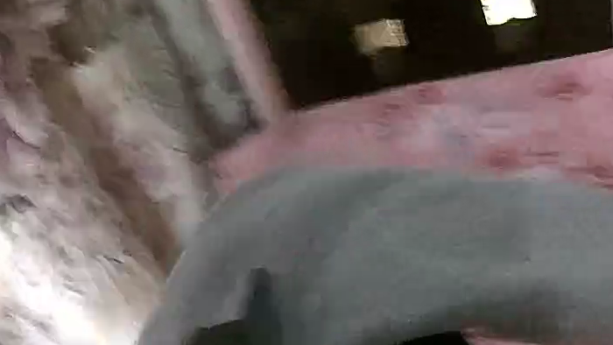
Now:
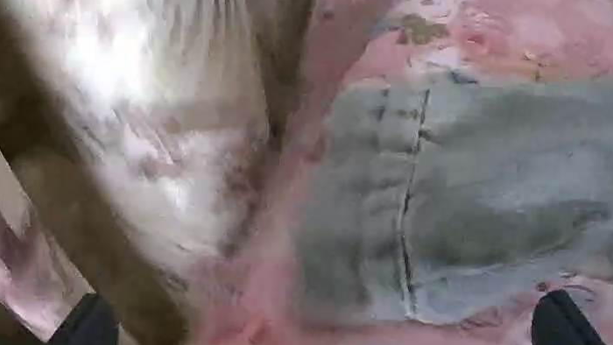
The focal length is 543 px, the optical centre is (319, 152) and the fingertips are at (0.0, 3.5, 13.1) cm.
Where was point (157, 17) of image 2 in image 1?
[75, 305]
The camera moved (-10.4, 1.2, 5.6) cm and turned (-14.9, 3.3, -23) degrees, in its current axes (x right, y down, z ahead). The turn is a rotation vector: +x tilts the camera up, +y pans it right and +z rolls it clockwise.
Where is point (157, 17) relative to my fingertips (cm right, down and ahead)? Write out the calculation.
In image 1: (75, 305)
Lens distortion: too large to triangulate
Depth ≈ 25.3 cm
Right of the camera ≈ -8.0 cm
Down from the camera ≈ -6.6 cm
Offset = (right, down, depth) − fingertips = (-8.0, -6.6, 25.3) − (0.0, 3.5, 13.1) = (-8.0, -10.1, 12.2) cm
Would the fingertips close on that exact spot? no
